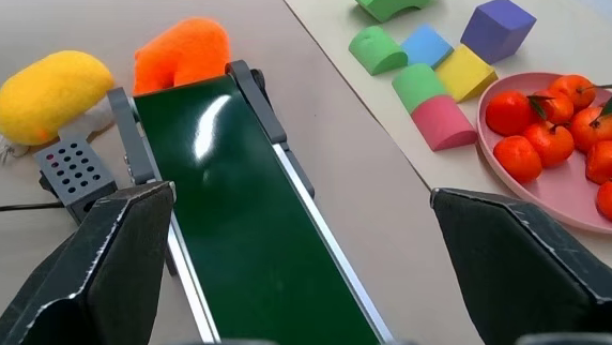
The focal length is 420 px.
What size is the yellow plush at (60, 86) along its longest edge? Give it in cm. 9.8 centimetres
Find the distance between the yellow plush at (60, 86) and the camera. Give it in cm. 34.5 centimetres
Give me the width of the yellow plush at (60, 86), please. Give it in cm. 5.9 centimetres
